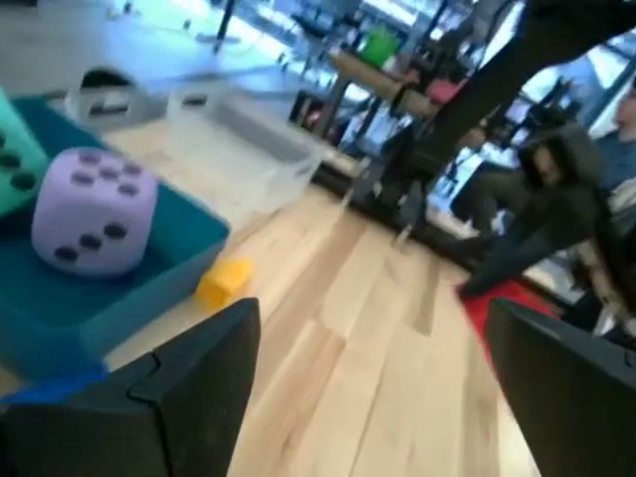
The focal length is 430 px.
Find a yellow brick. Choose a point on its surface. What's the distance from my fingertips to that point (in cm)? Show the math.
Where the fingertips would meet: pixel (380, 317), depth: about 11.0 cm
Yellow brick: pixel (224, 280), depth: about 38.7 cm
Ahead = object depth - fingertip depth = 38.7 - 11.0 = 27.7 cm
Right of the fingertips: about -11.5 cm
Down from the fingertips: about 1.5 cm
Distance = sqrt(ahead^2 + right^2 + down^2) = sqrt(27.7^2 + (-11.5)^2 + 1.5^2) = 30.0 cm
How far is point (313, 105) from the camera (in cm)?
249.5
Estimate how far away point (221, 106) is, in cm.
65.5
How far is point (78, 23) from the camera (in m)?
3.189
